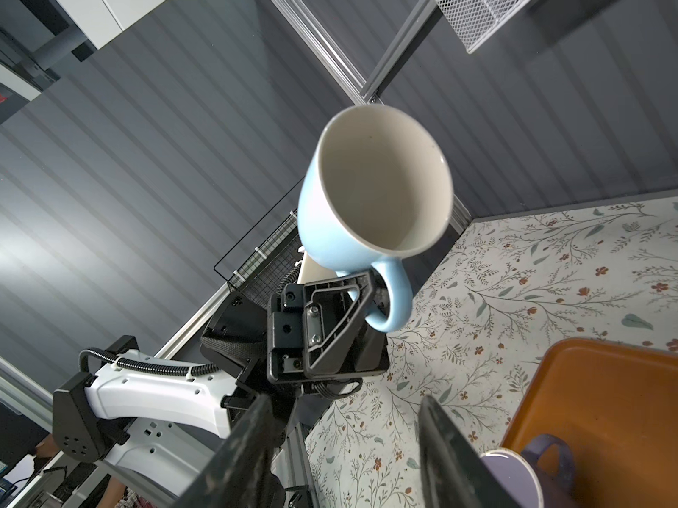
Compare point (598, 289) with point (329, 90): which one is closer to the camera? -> point (598, 289)
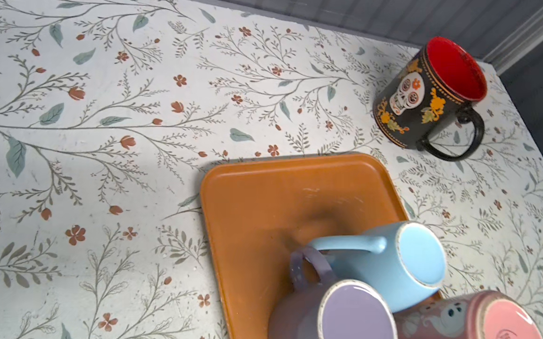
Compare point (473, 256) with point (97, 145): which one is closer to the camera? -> point (97, 145)
